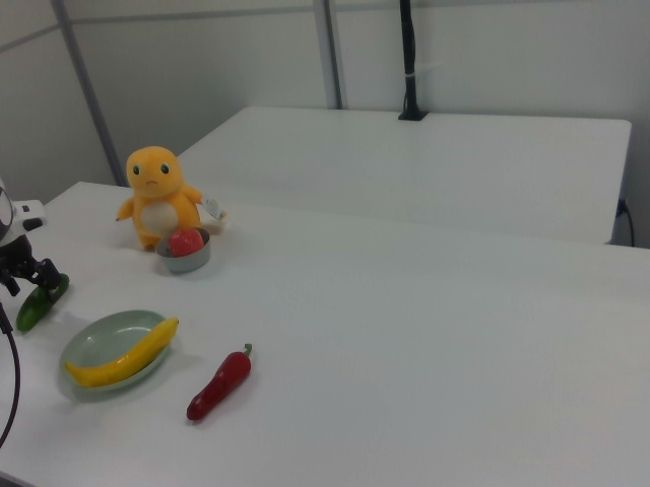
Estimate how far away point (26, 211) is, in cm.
113.9
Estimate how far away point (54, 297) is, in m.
1.238
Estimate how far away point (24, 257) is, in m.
1.166
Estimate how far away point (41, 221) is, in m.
1.144
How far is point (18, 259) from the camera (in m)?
1.157
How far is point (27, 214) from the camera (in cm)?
113.2
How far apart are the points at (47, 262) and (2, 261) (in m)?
0.076
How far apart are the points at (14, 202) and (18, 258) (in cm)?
10.5
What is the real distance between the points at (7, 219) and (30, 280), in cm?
19.7
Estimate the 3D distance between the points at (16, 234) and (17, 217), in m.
0.032
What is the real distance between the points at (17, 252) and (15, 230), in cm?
5.0
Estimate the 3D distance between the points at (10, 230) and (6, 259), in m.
0.064
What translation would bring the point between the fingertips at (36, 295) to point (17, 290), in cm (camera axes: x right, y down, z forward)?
-4.1, -1.0, 0.8
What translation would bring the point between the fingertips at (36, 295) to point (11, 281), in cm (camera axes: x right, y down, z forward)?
-4.4, -3.0, -1.1
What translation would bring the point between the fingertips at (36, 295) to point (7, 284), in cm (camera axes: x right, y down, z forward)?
-4.8, -2.4, -2.1
